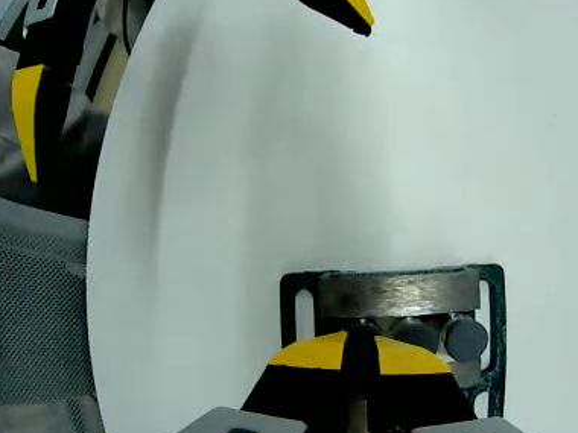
Which one is closer to the lens, point 158,249 or point 524,359, in this image? Answer: point 524,359
So how far away from us is point 233,304 in this picture? Answer: approximately 207mm
How far from the camera would you say point 447,190 is? Answer: approximately 186mm
Distance of point 504,363 from the lens? Answer: approximately 153mm
